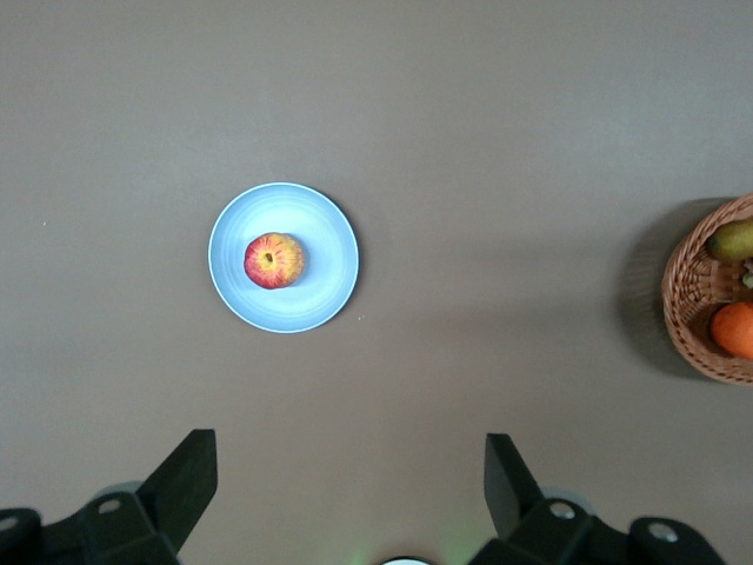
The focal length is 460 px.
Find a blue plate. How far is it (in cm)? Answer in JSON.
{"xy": [297, 211], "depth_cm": 60.7}
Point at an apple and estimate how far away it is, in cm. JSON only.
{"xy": [273, 264], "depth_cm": 56.1}
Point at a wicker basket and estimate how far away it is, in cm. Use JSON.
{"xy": [699, 283], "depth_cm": 59.2}
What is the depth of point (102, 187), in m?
0.61
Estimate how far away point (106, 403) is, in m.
0.67
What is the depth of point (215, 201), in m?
0.61
